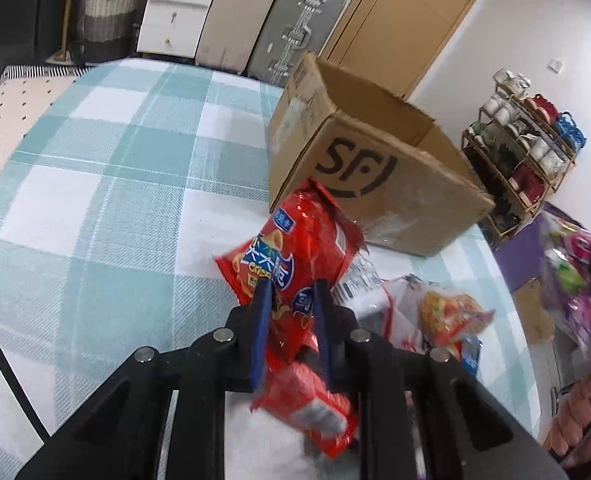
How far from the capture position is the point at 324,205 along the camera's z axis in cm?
13.3

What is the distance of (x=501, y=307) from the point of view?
0.346 m

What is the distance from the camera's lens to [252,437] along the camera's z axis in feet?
0.421

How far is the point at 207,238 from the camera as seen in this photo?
0.199 m

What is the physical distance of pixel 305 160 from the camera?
0.179 metres

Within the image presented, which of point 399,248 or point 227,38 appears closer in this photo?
point 399,248

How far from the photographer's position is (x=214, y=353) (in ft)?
0.227

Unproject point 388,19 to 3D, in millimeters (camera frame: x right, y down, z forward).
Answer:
(886, -2035, 1653)

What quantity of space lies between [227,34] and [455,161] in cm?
162.6

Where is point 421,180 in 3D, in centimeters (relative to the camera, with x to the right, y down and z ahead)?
(10.3, -4.7, 19.0)

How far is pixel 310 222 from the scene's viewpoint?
12.7 cm

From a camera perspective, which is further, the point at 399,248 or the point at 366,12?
the point at 366,12

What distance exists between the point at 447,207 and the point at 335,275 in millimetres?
165

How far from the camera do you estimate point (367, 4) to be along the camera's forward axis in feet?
5.016

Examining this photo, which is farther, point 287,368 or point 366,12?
point 366,12

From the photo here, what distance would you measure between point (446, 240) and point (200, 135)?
313 millimetres

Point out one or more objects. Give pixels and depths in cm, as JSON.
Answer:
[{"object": "checked tablecloth", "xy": [101, 190], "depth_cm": 17.3}, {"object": "cardboard box", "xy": [368, 190], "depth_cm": 20.1}, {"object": "red crisp packet", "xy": [296, 249], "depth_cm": 12.6}]

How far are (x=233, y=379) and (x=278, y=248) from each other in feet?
0.243
